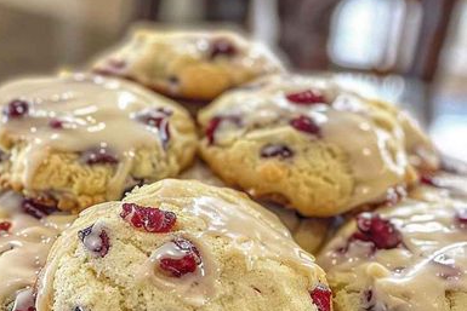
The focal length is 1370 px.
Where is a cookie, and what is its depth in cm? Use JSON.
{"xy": [186, 304], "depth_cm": 33.6}
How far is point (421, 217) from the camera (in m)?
0.392
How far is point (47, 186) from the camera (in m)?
0.382
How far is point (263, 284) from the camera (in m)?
0.347
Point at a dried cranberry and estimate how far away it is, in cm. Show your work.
Pixel: (148, 218)
Edge pixels: (121, 211), (174, 224)
Size in pixels = √((174 - 121)² + (224 - 211)²) = 55 px
True size ≈ 1.4 cm
Depth = focal length · true size / size in pixels = 1370 · 1.4 / 55 = 34.9 cm
